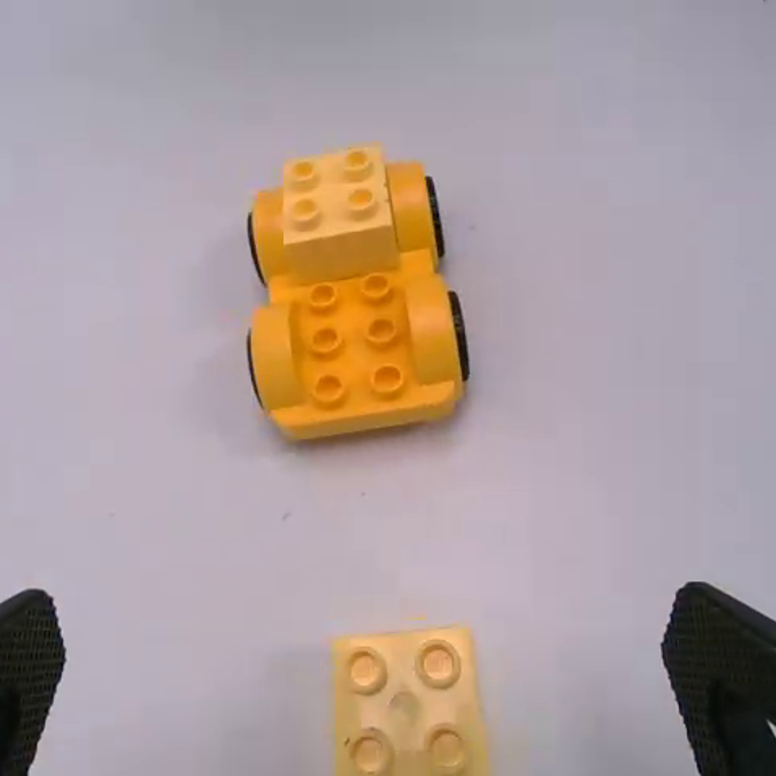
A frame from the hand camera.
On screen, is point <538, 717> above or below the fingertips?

Below

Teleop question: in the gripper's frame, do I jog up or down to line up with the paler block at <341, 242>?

Up

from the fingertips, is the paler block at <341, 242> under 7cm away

No

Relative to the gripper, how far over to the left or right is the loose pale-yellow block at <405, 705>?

0.9cm to the right

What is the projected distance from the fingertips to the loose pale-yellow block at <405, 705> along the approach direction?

2.0cm

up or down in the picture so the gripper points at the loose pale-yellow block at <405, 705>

Down

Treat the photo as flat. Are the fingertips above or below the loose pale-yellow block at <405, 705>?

Above

